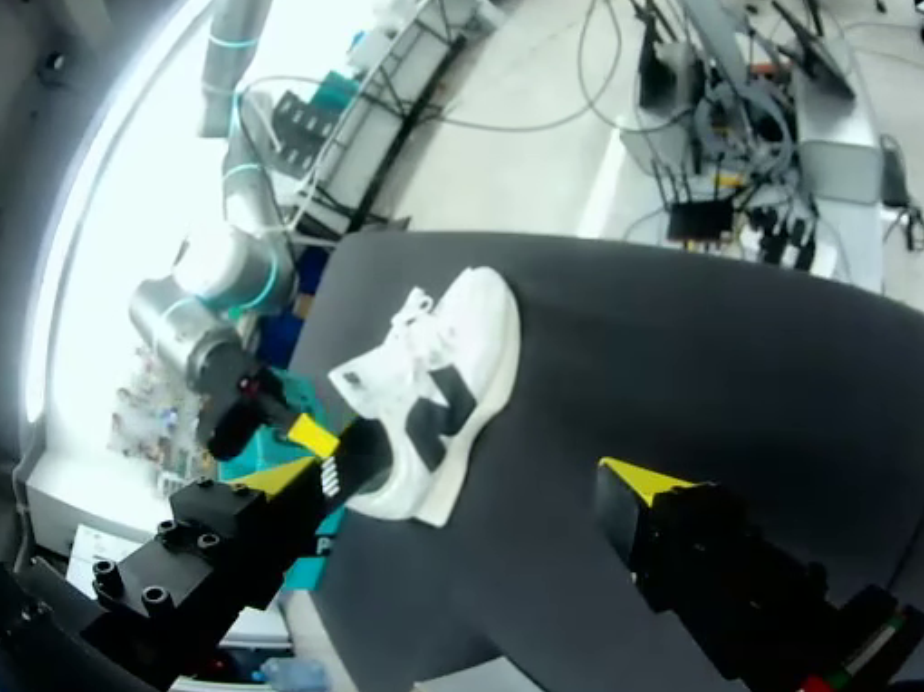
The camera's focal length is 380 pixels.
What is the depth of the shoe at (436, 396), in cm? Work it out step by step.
Real span ≈ 14.0 cm
Endpoints: (358, 357), (486, 421)
Apparent span = √((486 - 358)² + (421 - 357)²) = 143 px
Distance from the camera = focal length × real span / apparent span = 380 × 14.0 / 143 = 37.2 cm
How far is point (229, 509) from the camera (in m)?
0.063
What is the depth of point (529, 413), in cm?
35.1
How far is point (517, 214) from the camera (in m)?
1.777
